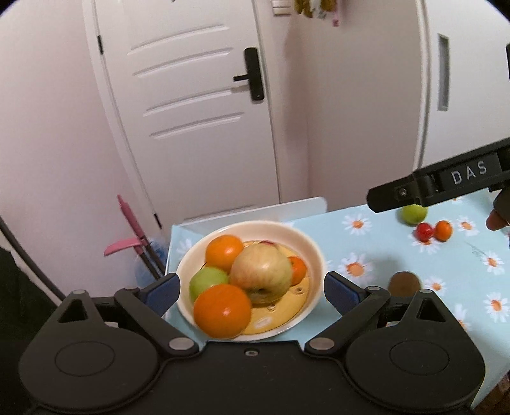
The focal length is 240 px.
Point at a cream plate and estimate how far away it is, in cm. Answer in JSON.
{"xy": [314, 252], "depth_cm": 31.4}
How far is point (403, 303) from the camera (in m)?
0.081
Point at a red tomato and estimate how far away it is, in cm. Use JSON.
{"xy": [423, 231], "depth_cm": 32.1}
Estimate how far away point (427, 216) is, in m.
0.374
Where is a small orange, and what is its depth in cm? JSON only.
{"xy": [298, 270], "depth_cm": 29.8}
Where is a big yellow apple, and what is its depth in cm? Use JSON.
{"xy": [261, 275], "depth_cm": 24.4}
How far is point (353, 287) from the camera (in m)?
0.104
